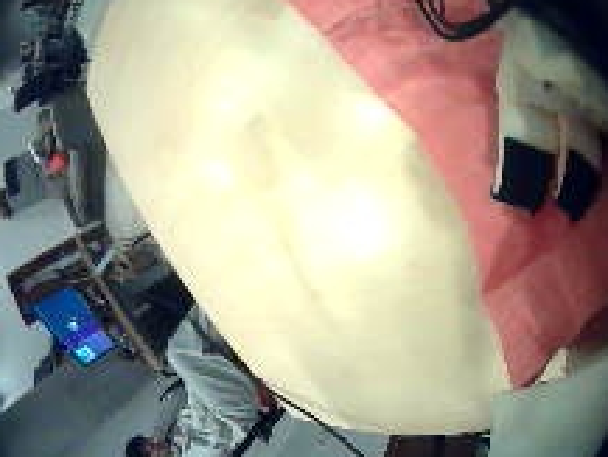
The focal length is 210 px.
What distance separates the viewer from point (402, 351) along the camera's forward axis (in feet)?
0.462

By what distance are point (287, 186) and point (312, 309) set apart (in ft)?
0.335

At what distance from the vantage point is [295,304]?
0.175m

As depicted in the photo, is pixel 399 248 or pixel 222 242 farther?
pixel 222 242

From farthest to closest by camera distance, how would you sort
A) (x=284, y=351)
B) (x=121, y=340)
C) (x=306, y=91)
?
1. (x=121, y=340)
2. (x=284, y=351)
3. (x=306, y=91)

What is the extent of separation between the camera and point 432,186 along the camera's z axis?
10.0cm

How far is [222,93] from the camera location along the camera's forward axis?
0.132 m

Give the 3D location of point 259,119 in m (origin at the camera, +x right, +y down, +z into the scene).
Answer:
(-0.027, -0.072, 0.129)

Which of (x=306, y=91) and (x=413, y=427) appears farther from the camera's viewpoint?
(x=413, y=427)

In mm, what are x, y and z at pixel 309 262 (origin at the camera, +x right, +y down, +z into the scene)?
(4, 24, 152)

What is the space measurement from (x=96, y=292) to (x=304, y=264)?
62.06 inches

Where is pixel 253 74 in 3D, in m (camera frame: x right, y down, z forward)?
(-0.029, -0.101, 0.118)

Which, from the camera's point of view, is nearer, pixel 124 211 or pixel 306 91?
pixel 306 91

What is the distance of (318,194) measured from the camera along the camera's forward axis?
131 millimetres

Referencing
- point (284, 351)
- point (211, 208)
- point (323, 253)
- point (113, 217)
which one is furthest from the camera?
point (113, 217)

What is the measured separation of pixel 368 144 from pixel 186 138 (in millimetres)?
151

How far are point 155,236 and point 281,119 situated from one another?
0.839ft

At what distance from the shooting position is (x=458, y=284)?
10.8 centimetres

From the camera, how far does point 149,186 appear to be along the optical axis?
0.723ft

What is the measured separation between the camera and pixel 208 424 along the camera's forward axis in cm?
64.8

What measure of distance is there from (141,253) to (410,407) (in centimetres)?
270.6

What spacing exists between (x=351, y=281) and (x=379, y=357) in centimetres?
7.8

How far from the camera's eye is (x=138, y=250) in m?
1.979
